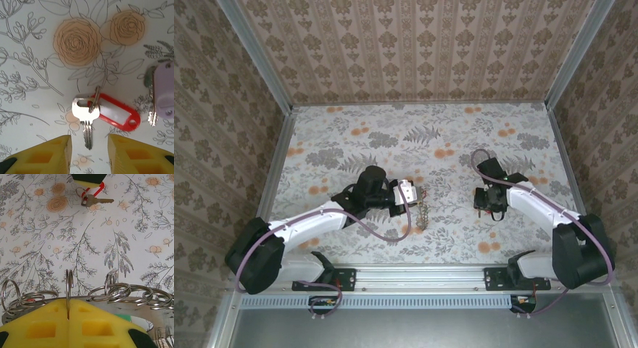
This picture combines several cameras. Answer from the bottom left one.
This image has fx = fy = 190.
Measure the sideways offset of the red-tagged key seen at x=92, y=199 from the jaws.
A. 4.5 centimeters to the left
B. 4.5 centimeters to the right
B
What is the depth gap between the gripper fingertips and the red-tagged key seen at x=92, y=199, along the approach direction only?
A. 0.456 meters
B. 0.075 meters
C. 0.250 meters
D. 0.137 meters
C
